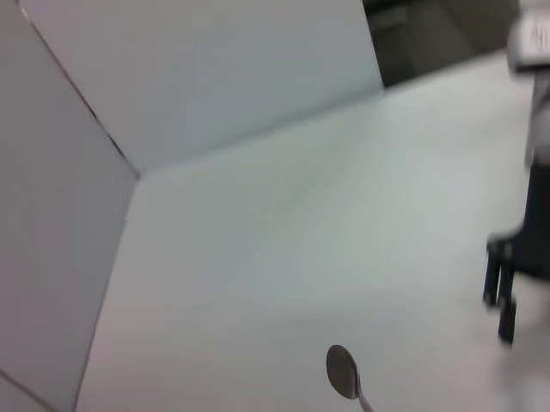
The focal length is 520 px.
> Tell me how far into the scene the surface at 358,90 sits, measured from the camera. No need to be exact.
~0.74 m
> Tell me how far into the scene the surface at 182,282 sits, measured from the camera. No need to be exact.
~0.60 m
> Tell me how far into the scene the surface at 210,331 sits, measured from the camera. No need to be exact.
~0.53 m
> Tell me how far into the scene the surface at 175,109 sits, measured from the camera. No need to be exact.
~0.74 m
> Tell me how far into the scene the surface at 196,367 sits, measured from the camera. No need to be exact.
~0.51 m
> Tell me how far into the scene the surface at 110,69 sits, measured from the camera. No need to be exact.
~0.69 m
